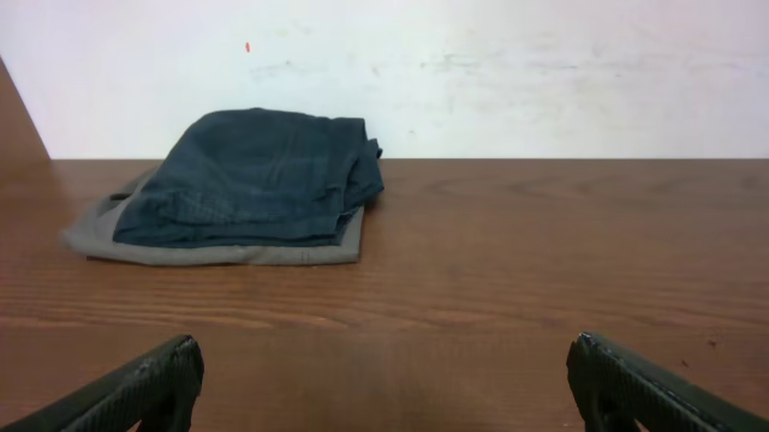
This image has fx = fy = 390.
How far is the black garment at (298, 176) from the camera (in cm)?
41.9
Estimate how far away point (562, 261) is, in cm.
39.5
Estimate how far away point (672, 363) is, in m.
0.289
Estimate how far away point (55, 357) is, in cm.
29.4
